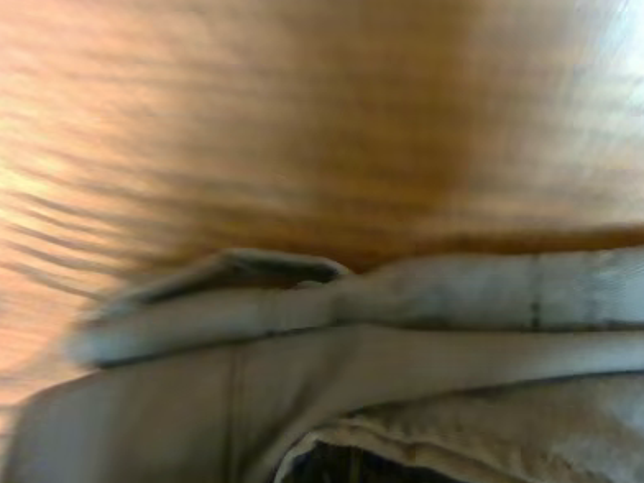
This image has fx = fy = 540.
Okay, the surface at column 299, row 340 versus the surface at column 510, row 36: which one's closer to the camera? the surface at column 510, row 36
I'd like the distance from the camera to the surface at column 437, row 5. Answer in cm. roughly 7.9cm
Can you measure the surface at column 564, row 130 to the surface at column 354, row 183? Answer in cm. roughly 3.5cm
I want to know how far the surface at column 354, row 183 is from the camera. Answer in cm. roughly 9.2cm
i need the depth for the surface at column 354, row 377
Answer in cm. roughly 9.9cm
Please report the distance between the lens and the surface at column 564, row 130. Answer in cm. roughly 8.0cm
